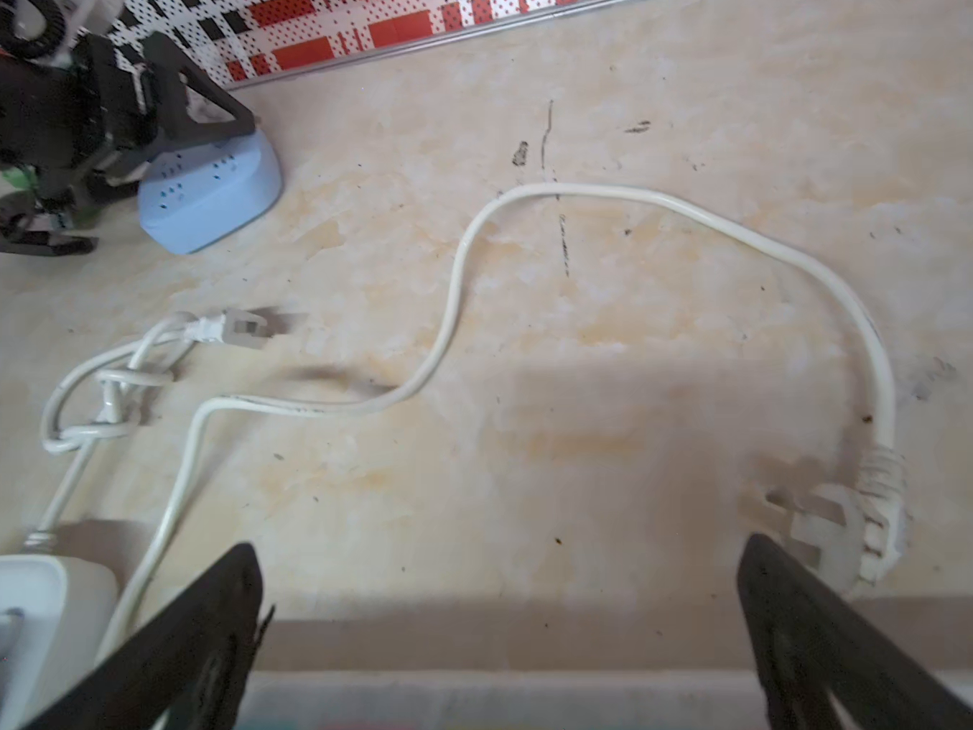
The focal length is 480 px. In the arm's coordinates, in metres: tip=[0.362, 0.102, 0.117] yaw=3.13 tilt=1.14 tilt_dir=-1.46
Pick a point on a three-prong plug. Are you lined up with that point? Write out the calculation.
Three-prong plug: pixel (841, 532)
Where the gripper would land if lowered straight down: (564, 627)
Offset right in the image ≈ 0.093 m
Offset up in the image ≈ 0.019 m
Image right, in the arm's axes = (cos(yaw), sin(yaw)) = (cos(3.13), sin(3.13)) = (-1.000, 0.012)
Image up, in the arm's axes = (-sin(yaw), cos(yaw)) = (-0.012, -1.000)
Move = offset right × image right + offset up × image up = 0.093 × (-1.000, 0.012) + 0.019 × (-0.012, -1.000) = (-0.093, -0.018) m
New position = tip + move = (0.362, 0.102) + (-0.093, -0.018) = (0.269, 0.084) m
Distance to move = √((-0.093)² + (-0.018)²) = 0.095 m
Lined up (within 0.02 m)? 0.095 ≥ 0.02, so no
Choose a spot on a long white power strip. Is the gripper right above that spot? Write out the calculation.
Long white power strip: pixel (541, 704)
Where the gripper would land if lowered straight down: (564, 627)
Offset right in the image ≈ -0.005 m
Offset up in the image ≈ -0.021 m
Image right, in the arm's axes = (cos(yaw), sin(yaw)) = (cos(3.13), sin(3.13)) = (-1.000, 0.012)
Image up, in the arm's axes = (-sin(yaw), cos(yaw)) = (-0.012, -1.000)
Move = offset right × image right + offset up × image up = -0.005 × (-1.000, 0.012) + (-0.021) × (-0.012, -1.000) = (0.005, 0.021) m
New position = tip + move = (0.362, 0.102) + (0.005, 0.021) = (0.367, 0.123) m
Distance to move = √(0.005² + 0.021²) = 0.022 m
Lined up (within 0.02 m)? 0.022 ≥ 0.02, so no
